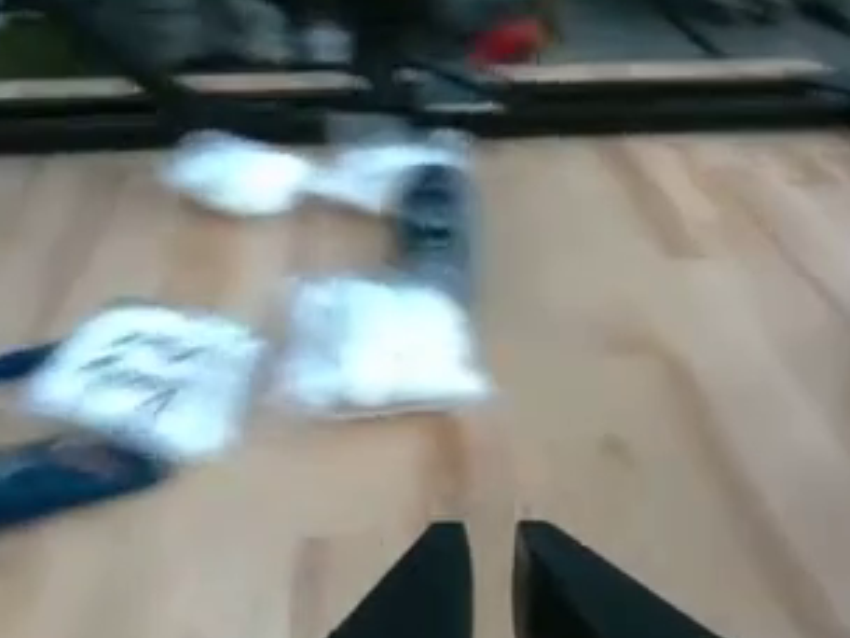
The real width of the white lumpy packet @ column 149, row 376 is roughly 0.082 metres.
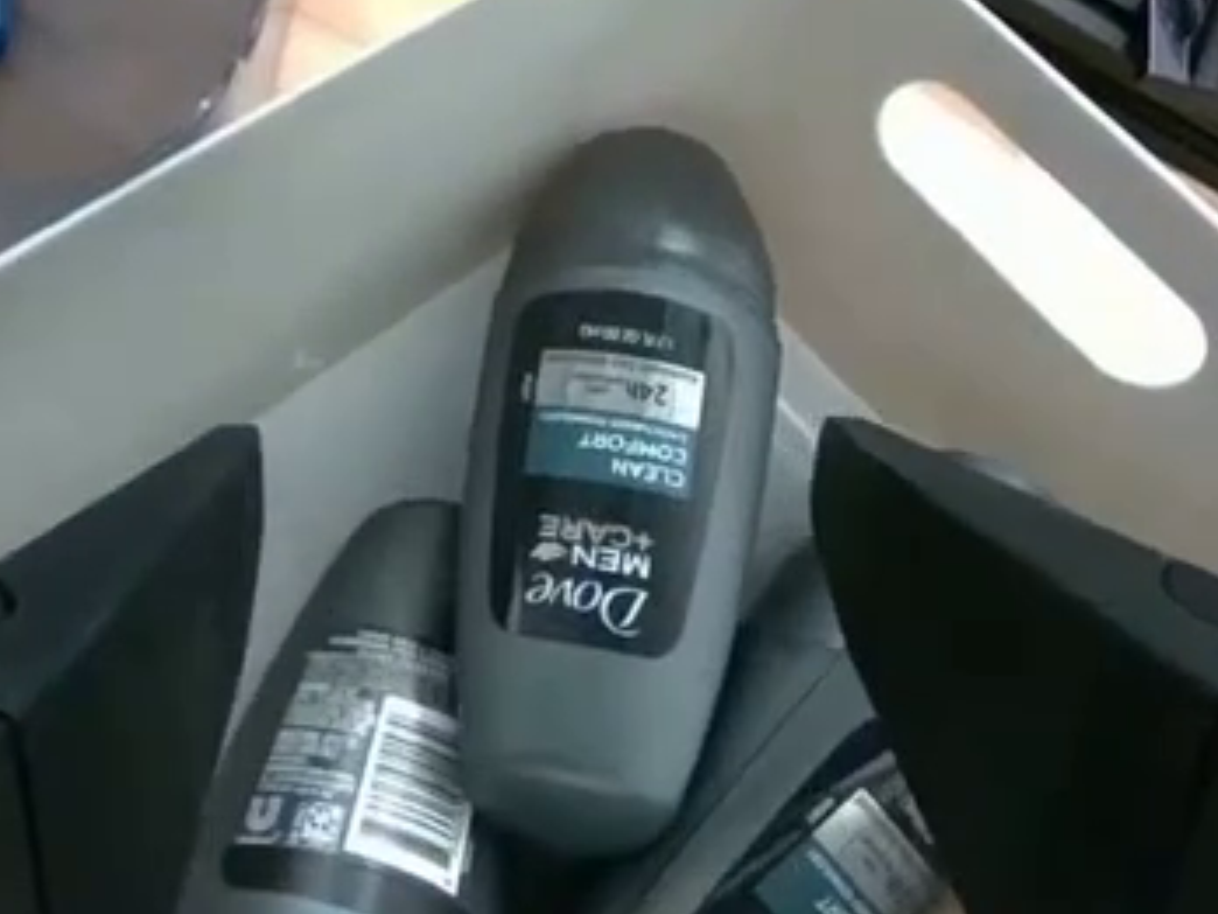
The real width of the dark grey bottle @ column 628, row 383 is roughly 0.041 metres.
